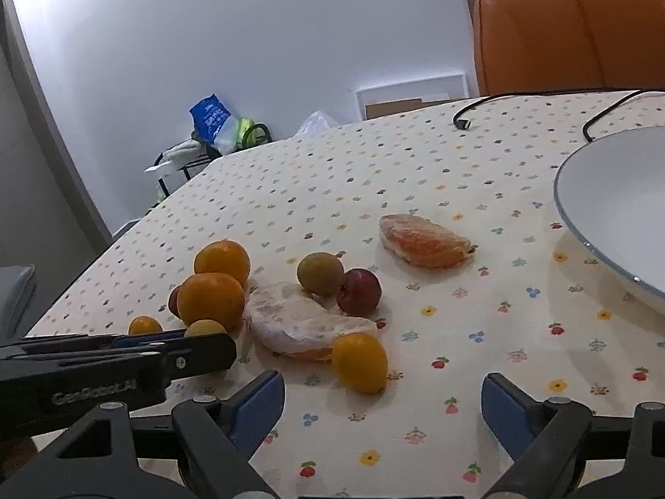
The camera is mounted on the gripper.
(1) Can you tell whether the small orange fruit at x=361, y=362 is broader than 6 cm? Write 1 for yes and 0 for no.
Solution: 0
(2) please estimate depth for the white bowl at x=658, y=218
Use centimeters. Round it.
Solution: The white bowl at x=658, y=218 sits about 21 cm away.
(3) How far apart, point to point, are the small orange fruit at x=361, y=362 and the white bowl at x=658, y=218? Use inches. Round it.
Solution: That's roughly 7 in.
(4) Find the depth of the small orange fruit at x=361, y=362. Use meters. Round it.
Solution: Roughly 0.17 m from the viewpoint.
